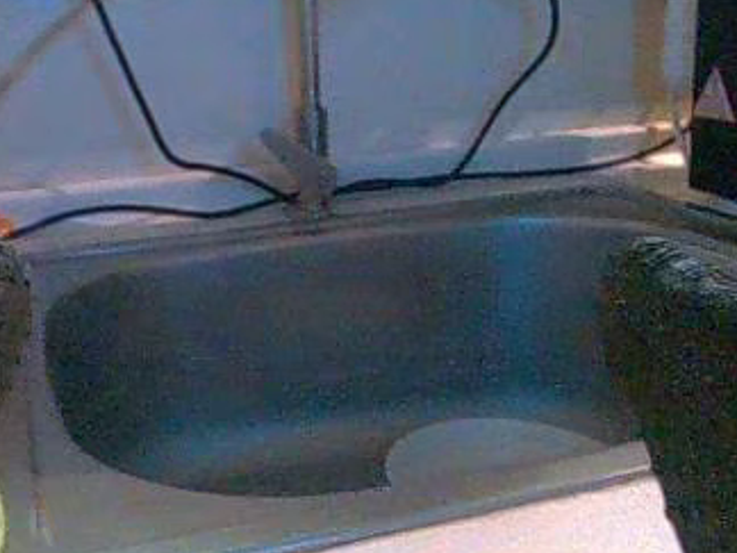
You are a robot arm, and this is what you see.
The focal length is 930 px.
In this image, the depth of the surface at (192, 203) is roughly 719 millimeters.
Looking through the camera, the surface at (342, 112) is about 754 millimeters away.
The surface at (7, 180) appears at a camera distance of 660 millimeters.
